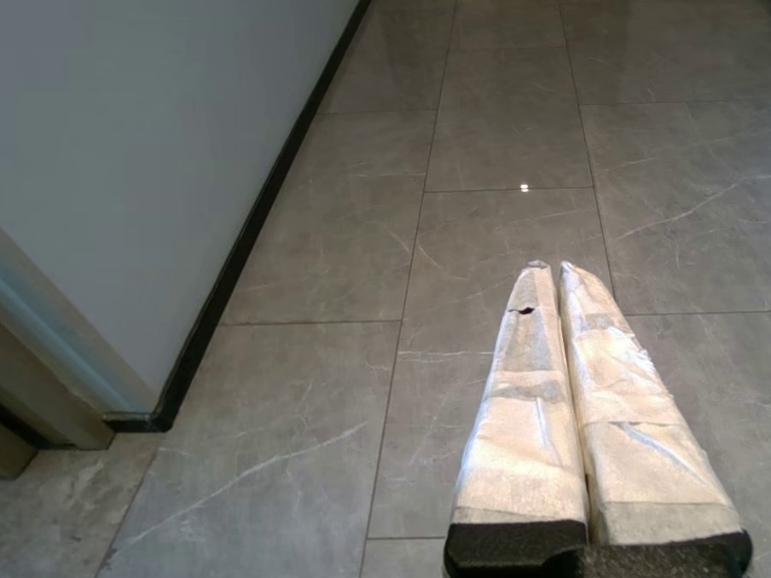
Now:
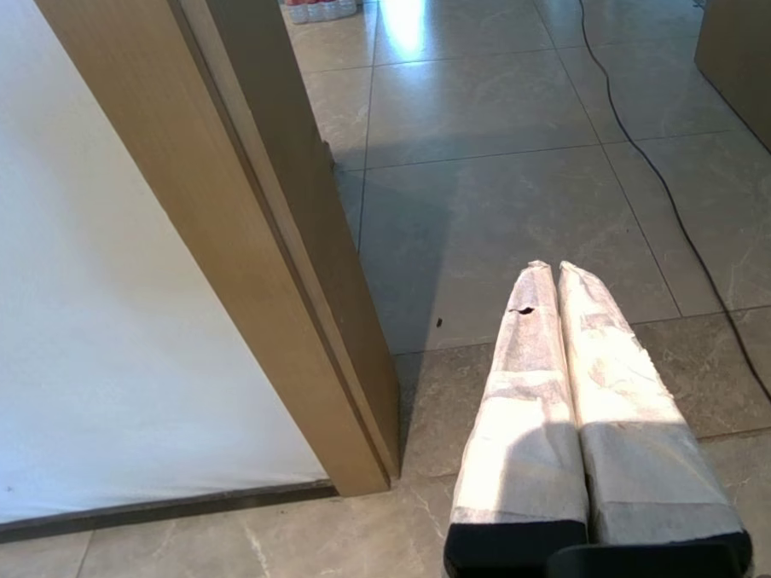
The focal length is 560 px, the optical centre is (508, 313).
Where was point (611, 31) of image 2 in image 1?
[730, 28]
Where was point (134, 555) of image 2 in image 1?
[298, 477]
